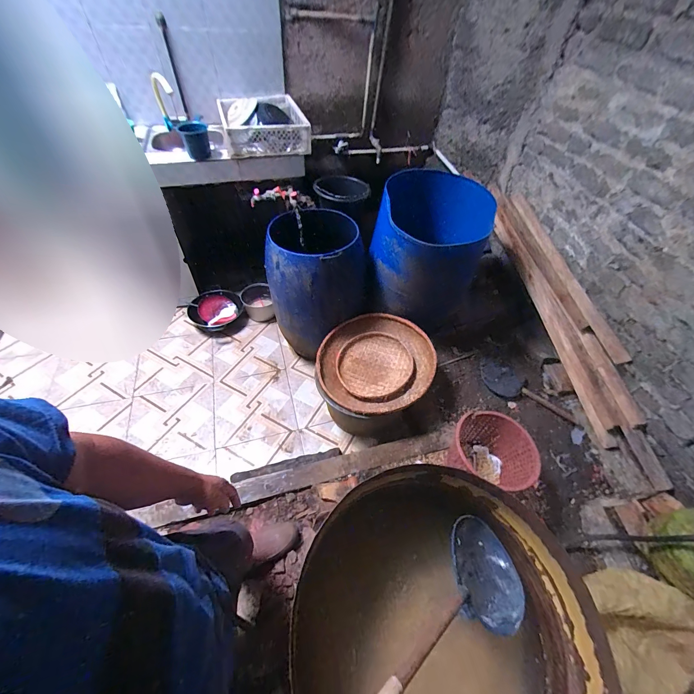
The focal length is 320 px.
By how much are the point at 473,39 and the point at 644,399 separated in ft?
6.483

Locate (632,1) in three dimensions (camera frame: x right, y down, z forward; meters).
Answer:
(1.055, -1.275, 1.182)

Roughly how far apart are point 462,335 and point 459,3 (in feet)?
5.743

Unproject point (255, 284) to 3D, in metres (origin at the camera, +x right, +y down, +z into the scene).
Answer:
(-0.603, -0.413, 2.105)

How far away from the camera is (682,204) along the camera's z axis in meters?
1.127

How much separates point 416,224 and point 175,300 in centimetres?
166.2

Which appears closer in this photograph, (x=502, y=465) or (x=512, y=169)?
(x=502, y=465)

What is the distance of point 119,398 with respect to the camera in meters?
1.649

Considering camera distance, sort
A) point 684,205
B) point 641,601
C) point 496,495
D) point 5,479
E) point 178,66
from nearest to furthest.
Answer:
point 5,479 < point 496,495 < point 641,601 < point 684,205 < point 178,66

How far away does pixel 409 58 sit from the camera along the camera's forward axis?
1795 millimetres

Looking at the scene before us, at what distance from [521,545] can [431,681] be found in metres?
0.382

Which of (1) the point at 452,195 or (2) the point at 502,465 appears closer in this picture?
(2) the point at 502,465

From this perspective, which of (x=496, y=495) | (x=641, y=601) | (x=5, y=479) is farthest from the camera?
(x=641, y=601)

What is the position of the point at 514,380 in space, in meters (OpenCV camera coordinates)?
(0.875, 0.175, 1.668)

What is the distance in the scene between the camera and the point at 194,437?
61.29 inches

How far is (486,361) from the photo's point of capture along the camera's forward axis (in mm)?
1766

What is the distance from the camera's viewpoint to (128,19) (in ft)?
4.050

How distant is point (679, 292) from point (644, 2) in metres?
1.056

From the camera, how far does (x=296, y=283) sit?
1.452 metres

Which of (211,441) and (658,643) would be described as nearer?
(658,643)

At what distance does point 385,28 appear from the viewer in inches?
65.24

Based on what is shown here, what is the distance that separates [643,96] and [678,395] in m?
1.126

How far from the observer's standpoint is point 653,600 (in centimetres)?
100.5
